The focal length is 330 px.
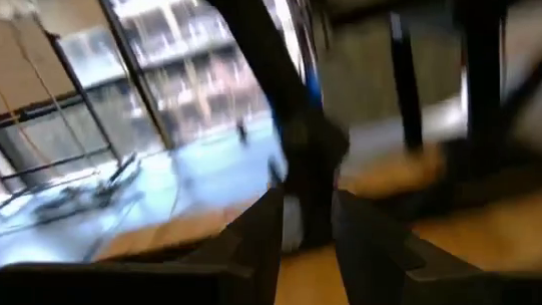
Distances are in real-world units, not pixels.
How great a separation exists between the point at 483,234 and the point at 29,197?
383.1 centimetres

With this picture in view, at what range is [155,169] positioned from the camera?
305.9 centimetres

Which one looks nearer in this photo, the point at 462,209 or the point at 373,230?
the point at 373,230

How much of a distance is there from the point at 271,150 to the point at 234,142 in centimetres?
52.9

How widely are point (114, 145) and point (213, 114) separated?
99.1 cm

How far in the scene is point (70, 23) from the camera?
2637 millimetres

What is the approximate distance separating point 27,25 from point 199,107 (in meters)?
1.460

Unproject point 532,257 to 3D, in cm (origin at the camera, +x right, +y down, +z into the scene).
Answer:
(27.8, 11.1, 33.5)

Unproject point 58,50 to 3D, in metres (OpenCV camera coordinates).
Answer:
(-1.761, -0.844, 2.693)

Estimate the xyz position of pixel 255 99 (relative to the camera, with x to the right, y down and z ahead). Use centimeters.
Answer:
(-14.2, -50.1, 308.8)

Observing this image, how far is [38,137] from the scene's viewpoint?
2.953 m

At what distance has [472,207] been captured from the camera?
1.394ft

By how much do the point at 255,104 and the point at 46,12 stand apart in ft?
6.051

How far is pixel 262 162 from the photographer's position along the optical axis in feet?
8.266

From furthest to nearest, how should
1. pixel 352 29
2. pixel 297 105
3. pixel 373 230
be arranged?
pixel 352 29
pixel 297 105
pixel 373 230

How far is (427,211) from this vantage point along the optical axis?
1.443 ft

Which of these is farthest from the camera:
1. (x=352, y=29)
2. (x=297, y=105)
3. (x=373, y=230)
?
(x=352, y=29)

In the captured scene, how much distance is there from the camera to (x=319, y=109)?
15.56 inches

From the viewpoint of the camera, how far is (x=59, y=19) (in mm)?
2611

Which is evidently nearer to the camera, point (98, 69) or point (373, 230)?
point (373, 230)

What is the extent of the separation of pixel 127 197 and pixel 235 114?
1193 mm

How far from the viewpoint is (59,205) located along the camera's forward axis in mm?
2866

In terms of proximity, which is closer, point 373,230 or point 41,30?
point 373,230
